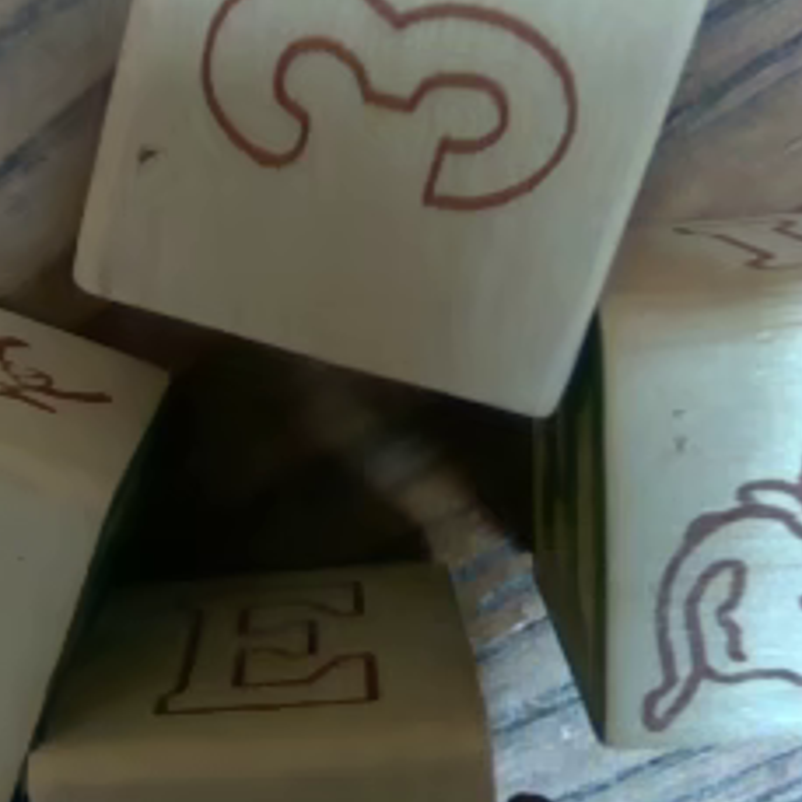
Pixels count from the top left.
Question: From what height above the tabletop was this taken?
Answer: 9 cm.

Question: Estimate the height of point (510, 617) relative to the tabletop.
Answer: 0 cm.

